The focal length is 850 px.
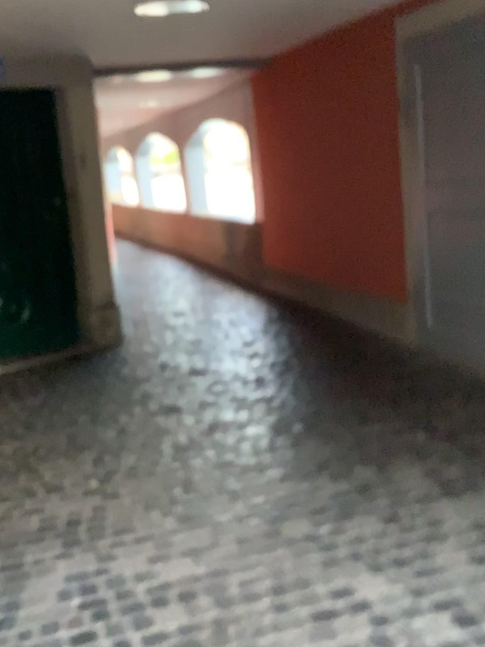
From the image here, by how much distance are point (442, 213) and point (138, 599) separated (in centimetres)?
304

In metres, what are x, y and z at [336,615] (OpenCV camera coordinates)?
(0.28, 0.87, 2.53)

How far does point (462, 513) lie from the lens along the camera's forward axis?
3.16 meters

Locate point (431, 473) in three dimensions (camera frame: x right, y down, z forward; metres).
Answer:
(0.79, 0.63, 3.55)

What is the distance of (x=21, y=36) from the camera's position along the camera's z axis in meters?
4.60

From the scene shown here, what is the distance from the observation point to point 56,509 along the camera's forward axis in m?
3.40

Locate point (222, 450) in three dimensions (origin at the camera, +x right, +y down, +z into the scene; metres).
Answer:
(-0.10, 0.60, 3.98)

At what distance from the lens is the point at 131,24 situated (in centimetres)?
461

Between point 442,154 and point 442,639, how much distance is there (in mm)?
3066

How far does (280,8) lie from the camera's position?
4578mm

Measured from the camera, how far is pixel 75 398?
15.9 ft

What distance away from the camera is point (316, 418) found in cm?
436

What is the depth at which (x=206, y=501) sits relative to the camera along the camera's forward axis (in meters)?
3.40

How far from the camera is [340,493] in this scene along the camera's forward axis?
3.40m
